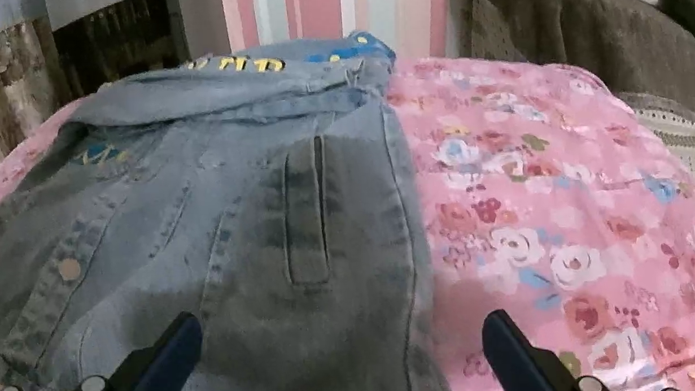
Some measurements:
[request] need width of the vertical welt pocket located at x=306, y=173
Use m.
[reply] Around 0.021m across.
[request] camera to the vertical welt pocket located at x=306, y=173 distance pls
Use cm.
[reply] 20.0cm from the camera.
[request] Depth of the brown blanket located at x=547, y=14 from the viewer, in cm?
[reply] It's 40.2cm away.
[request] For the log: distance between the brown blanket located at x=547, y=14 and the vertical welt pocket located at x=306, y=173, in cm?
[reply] That's roughly 48.0cm.
